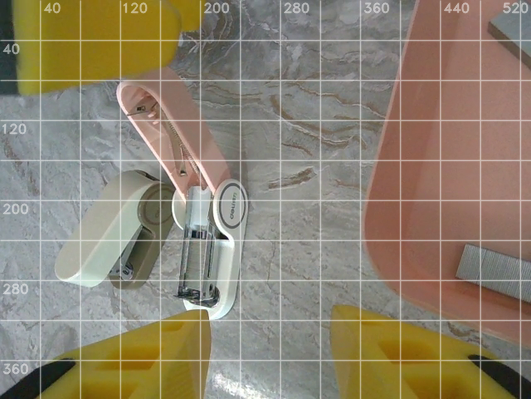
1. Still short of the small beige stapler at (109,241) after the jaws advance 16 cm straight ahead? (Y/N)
N
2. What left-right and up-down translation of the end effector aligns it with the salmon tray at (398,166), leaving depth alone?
right by 4.3 cm; up by 3.6 cm
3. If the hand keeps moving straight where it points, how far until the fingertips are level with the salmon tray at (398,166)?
3.1 cm
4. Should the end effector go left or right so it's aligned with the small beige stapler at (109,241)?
left
